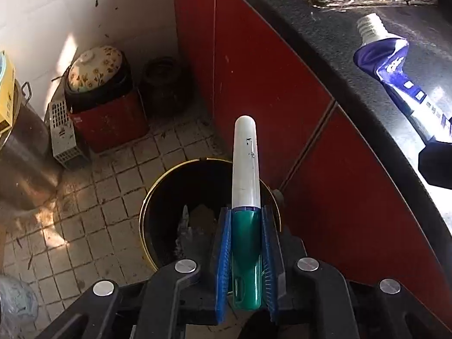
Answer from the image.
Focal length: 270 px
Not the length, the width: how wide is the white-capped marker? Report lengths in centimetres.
About 1.3 centimeters.
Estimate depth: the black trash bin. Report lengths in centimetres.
I'd estimate 52.5 centimeters.
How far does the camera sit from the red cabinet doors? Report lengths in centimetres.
Depth: 49.0 centimeters.
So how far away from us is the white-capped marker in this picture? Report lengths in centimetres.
It's roughly 13.1 centimeters from the lens.
